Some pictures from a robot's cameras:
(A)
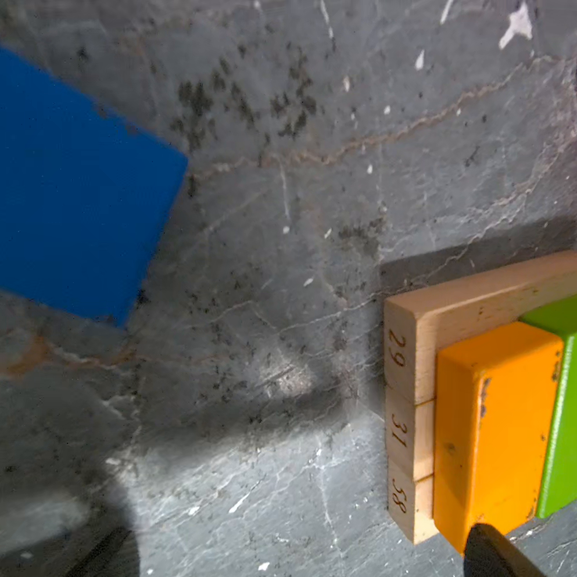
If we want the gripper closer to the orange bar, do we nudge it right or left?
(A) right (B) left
(A)

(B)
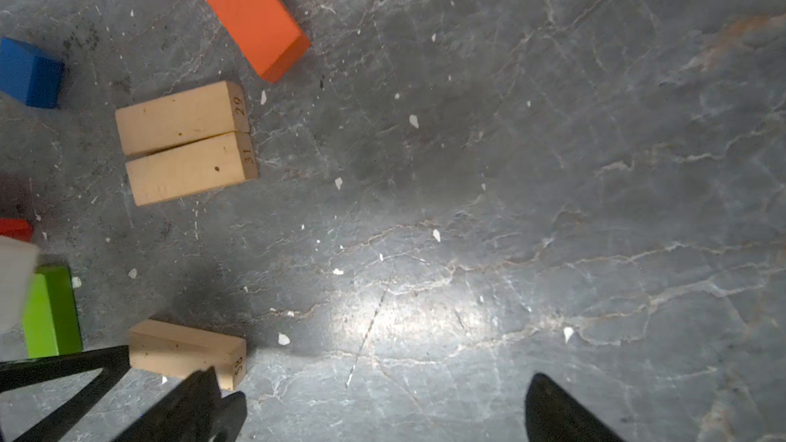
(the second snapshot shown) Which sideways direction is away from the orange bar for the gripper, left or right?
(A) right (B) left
(A)

